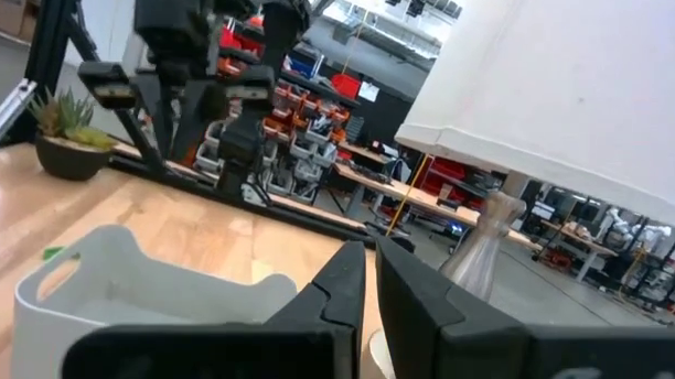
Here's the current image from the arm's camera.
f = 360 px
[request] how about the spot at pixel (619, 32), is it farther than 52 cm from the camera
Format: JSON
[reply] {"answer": false}
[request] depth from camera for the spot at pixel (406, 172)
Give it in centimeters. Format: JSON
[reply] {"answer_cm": 394.1}
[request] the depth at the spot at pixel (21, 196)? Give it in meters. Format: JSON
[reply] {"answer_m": 0.453}
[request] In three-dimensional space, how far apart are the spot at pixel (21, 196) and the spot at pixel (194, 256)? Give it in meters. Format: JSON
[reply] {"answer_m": 0.230}
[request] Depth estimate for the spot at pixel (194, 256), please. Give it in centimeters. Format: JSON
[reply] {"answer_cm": 48.9}
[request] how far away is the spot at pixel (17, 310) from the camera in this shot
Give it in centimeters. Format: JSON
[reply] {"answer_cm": 21.0}
